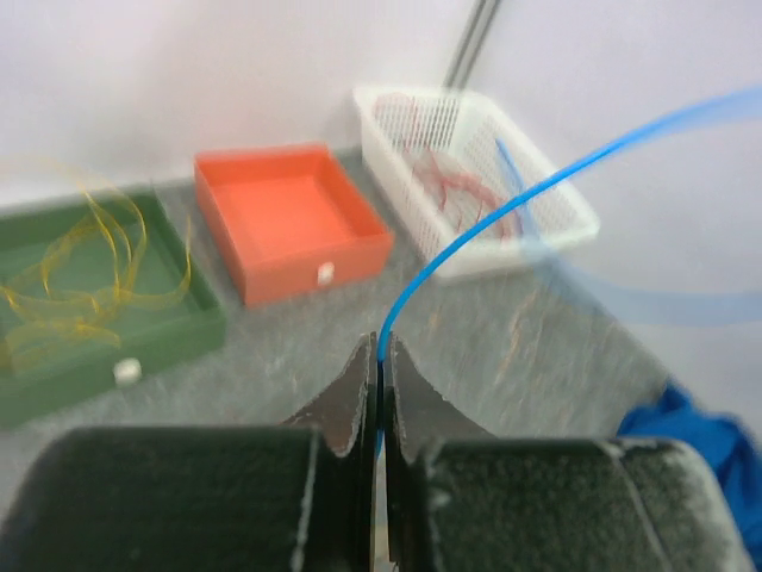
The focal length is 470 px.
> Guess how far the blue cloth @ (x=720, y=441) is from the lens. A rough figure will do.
The camera is 0.55 metres from the blue cloth @ (x=720, y=441).
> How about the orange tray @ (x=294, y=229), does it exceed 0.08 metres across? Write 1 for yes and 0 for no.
1
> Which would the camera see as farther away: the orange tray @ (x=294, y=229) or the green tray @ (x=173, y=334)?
The farther one is the orange tray.
